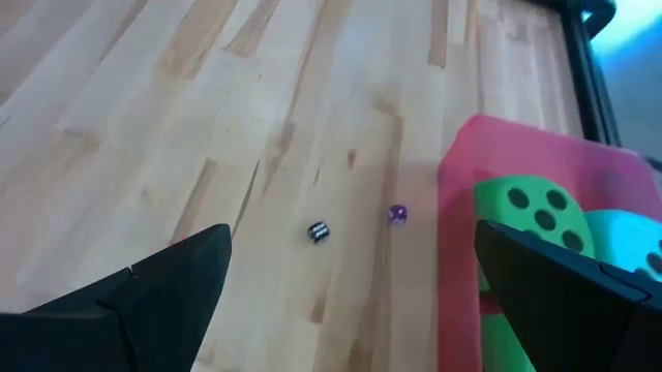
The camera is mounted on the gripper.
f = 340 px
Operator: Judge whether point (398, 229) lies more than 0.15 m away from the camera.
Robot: yes
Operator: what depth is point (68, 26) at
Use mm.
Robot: 335 mm
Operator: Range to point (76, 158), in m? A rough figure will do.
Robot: 0.28 m
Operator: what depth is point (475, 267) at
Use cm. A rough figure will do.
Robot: 23 cm
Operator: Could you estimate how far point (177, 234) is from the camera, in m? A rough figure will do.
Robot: 0.27 m
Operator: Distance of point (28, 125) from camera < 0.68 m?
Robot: yes
